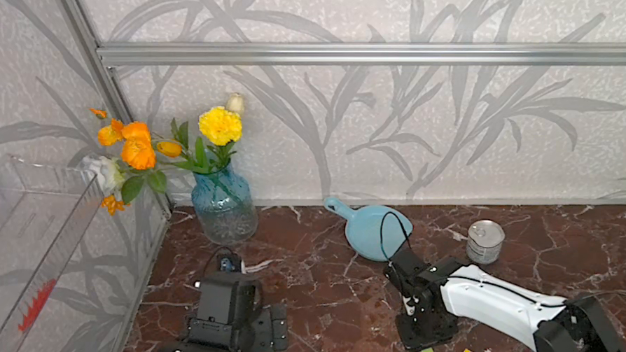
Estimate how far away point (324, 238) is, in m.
1.167
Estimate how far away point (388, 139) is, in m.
1.143
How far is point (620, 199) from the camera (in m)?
1.275
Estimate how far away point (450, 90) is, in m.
1.053
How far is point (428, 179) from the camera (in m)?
1.229
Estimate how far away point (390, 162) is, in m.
1.192
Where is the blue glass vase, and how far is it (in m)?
(225, 205), 1.073 m
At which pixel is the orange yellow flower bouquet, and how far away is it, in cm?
(143, 161), 80.9 cm
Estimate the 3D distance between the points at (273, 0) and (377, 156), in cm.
39.3
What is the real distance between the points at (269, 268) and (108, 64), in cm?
49.4
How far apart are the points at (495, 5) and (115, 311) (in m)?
0.958
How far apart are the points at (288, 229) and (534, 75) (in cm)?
62.3
